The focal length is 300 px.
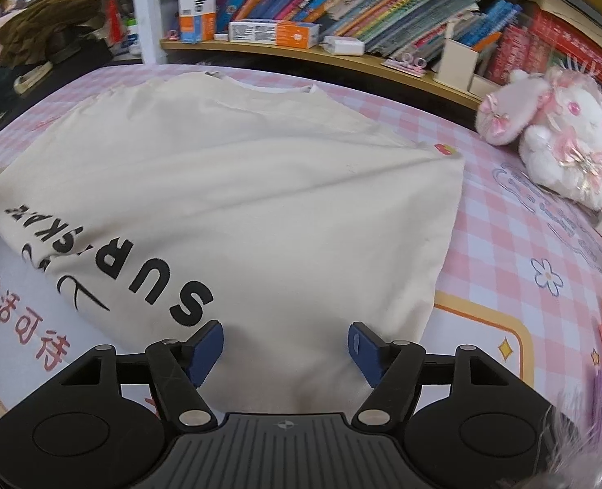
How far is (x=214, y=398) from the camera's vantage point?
0.433ft

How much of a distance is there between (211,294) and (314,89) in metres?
0.277

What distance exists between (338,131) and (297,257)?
0.535 feet

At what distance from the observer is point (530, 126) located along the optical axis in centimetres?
28.0

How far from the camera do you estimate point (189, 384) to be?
0.066m

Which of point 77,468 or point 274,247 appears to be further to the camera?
point 274,247

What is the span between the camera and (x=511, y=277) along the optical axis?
0.201 m

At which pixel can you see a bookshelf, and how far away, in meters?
[375, 10], 0.371 meters

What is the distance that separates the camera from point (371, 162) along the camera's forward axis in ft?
0.834

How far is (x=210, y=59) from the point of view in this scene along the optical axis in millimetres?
506

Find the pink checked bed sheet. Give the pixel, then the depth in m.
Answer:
[510, 238], 0.230 m

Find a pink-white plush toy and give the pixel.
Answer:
[550, 124]

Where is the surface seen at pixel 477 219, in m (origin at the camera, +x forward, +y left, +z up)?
(0.241, -0.159, 0.024)

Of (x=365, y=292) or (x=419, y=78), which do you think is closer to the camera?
(x=365, y=292)

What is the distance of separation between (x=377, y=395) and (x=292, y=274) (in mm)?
120

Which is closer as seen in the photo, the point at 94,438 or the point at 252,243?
the point at 94,438

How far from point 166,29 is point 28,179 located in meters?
0.436

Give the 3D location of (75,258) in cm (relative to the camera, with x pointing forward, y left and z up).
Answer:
(15.9, 14.6, -0.8)

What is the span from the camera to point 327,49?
0.410 meters

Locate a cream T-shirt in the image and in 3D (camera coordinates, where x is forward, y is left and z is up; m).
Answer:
[252,181], at (0.230, 0.037, 0.049)

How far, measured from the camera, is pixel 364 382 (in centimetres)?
14.6
